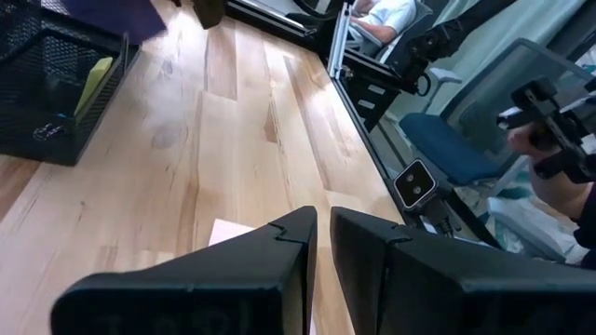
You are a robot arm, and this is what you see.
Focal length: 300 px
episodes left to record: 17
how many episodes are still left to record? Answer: There are 17 episodes left to record.
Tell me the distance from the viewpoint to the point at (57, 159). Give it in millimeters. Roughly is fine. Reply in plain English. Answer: As far as I can tell, the point at (57, 159) is 193 mm from the camera.
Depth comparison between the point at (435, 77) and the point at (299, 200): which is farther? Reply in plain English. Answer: For the point at (435, 77) versus the point at (299, 200), the deeper object is the point at (435, 77).
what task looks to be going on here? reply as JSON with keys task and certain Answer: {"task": "possibly tabletop handling of items around a mesh container, exact goal not clear", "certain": false}
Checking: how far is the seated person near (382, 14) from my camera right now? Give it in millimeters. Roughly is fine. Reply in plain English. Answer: In camera coordinates, the seated person near (382, 14) has a depth of 2109 mm.
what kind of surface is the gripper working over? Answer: It's over a light wood tabletop with visible grain.
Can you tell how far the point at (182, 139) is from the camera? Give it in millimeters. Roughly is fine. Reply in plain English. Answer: The camera's distance to the point at (182, 139) comes out to 265 mm.
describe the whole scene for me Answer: A wrist view looks across a wooden table, with dark gripper fingers at the bottom and a black mesh basket at the left. A blurry purple item is near the top left, and a pale flat item lies partly behind the fingers. Past the table edge there's a blue office chair, black robotic hardware and someone in the background.
